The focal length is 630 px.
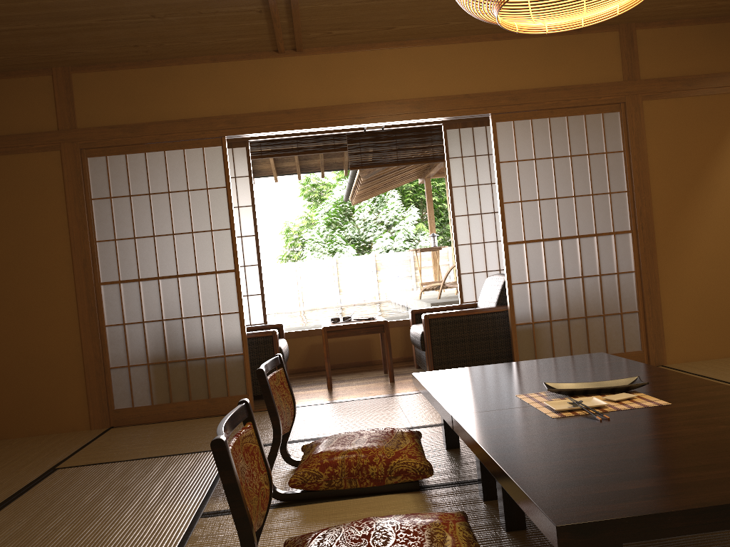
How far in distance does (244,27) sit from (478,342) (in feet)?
9.17

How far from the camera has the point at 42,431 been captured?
14.3ft

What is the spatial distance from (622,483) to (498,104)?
3.59 m

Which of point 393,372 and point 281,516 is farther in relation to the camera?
point 393,372

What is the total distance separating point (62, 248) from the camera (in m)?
4.34

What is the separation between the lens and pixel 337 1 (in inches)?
147

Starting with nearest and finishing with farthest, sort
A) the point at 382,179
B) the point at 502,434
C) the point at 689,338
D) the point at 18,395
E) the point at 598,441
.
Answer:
the point at 598,441 → the point at 502,434 → the point at 18,395 → the point at 689,338 → the point at 382,179

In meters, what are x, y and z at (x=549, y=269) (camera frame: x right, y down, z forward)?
(2.32, -0.21, 7.94)

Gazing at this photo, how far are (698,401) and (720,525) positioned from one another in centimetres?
91

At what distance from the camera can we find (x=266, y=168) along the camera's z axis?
25.1 ft

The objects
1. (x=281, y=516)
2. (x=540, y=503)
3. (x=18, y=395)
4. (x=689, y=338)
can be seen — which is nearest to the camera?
(x=540, y=503)

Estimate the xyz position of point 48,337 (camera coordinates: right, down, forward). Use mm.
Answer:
(-2177, 356, 4343)

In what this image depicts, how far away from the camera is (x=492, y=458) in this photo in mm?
1678

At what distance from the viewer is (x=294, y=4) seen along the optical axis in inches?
144

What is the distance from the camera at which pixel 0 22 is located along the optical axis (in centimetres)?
356

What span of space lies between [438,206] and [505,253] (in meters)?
14.4

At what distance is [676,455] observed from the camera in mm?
1554

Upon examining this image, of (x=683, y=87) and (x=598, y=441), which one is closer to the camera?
(x=598, y=441)

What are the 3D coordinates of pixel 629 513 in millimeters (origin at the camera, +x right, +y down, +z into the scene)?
(518, 447, 1240)

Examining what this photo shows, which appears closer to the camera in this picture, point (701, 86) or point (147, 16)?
point (147, 16)

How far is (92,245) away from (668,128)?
420cm

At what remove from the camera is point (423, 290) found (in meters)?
8.32

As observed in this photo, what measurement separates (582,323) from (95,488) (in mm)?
6352
